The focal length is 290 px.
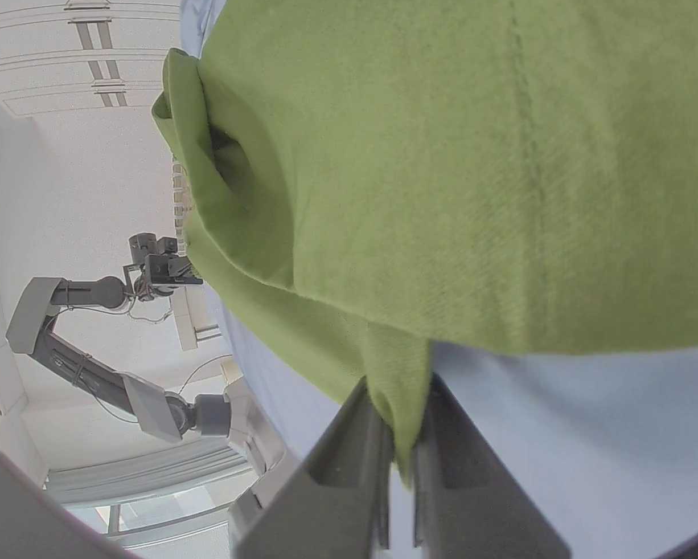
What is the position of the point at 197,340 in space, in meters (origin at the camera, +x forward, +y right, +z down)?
(3.342, -1.763, 0.745)

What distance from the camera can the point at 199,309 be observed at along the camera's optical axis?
3309 mm

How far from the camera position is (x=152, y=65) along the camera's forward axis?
1.400 metres

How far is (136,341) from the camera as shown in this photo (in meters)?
3.009

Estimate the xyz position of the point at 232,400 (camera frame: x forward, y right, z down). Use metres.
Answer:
(0.553, -0.225, 0.235)

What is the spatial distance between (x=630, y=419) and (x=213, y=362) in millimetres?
3991

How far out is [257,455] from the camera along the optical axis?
0.464 m

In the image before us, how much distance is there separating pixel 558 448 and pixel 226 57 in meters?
0.249

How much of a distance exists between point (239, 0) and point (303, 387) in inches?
10.70

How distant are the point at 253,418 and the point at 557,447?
0.535 m

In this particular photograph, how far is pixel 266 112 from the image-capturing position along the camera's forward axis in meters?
0.142

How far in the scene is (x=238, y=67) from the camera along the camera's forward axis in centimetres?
14.6

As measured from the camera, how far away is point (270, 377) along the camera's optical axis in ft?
1.156

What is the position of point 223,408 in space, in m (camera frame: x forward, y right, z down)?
(0.543, -0.241, 0.249)

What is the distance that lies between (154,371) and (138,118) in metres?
2.701

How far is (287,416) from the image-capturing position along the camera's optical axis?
1.059 feet

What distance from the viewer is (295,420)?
29.7cm
